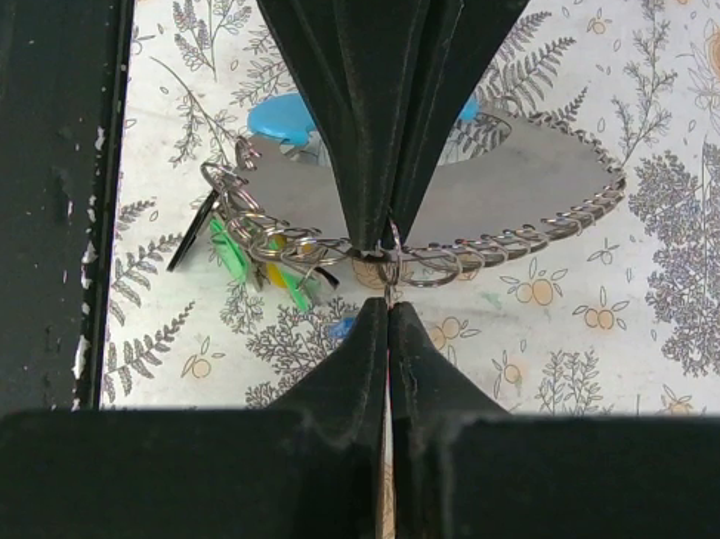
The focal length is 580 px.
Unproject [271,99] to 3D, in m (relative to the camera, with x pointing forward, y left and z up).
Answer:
(0.227, 0.035, 0.067)

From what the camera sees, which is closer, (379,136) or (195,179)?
(379,136)

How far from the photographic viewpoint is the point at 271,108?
223mm

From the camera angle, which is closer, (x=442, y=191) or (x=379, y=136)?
(x=379, y=136)

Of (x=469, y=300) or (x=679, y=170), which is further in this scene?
(x=679, y=170)

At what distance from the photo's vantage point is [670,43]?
0.317 metres

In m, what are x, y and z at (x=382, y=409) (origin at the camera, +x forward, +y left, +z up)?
(0.085, -0.003, -0.020)

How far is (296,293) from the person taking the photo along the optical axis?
255 millimetres

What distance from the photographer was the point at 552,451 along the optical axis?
33 millimetres

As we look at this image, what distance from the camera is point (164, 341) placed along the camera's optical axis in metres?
0.243

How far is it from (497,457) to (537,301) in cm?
25.6

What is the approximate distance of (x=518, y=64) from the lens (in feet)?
0.967

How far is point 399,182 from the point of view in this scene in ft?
0.460

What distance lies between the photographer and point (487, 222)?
183 millimetres

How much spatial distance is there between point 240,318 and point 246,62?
0.118 m

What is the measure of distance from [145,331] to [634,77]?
28.2 cm

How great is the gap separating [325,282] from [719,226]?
0.218 meters

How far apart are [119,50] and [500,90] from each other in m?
0.182

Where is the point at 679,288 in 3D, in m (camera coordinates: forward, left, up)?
(0.293, -0.167, -0.010)

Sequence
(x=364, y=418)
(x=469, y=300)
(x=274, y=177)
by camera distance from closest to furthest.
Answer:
(x=364, y=418), (x=274, y=177), (x=469, y=300)

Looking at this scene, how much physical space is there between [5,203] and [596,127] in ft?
0.918

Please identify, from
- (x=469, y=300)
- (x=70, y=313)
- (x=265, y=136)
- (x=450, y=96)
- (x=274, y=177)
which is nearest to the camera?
(x=450, y=96)

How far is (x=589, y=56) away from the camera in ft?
0.999
